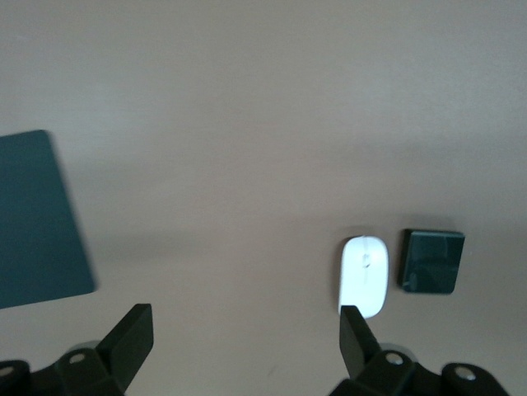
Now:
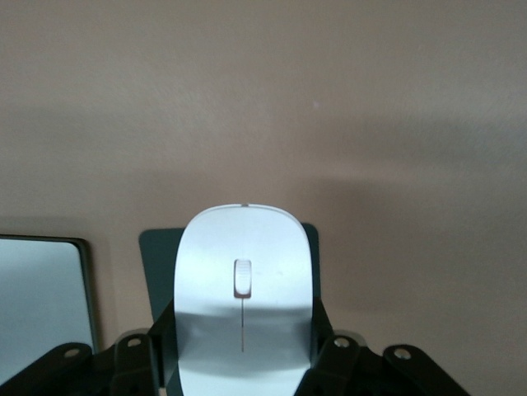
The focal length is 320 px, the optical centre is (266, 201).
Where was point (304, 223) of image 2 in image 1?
[40, 129]
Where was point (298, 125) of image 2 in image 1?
[15, 55]
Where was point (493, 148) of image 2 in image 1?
[153, 58]
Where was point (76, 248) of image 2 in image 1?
out of view
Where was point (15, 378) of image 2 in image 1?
on the gripper
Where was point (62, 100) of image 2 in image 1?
out of view
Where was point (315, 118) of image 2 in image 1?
[26, 48]
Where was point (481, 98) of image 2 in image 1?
[135, 24]
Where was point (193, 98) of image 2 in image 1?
out of view
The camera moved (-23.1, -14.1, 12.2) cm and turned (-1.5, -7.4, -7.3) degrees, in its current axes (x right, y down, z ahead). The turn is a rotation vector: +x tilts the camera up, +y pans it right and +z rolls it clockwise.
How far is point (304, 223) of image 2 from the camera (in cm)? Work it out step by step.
Same point in image 1: (40, 129)
Lens distortion: small
Corrected for the turn = (40, 129) rotated by (1.5, 7.4, 7.3) degrees = (106, 102)
Disparity in x = 106 - 304 = -198 px
Pixels from centre = 106 - 266 = -160 px
Depth = (focal length · move right - pixels from centre · move ahead) / disparity = (320 · (-23.1) - (-160) · 12.2) / (-198) = (-7392 - (-1952)) / (-198) = -5440 / (-198) = 27.5 cm
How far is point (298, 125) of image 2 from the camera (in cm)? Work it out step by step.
Same point in image 1: (15, 55)
Lens distortion: small
Corrected for the turn = (15, 55) rotated by (1.5, 7.4, 7.3) degrees = (92, 31)
Disparity in x = 92 - 298 = -206 px
Pixels from centre = 92 - 266 = -174 px
Depth = (focal length · move right - pixels from centre · move ahead) / disparity = (320 · (-23.1) - (-174) · 12.2) / (-206) = (-7392 - (-2122.8)) / (-206) = -5269.2 / (-206) = 25.6 cm
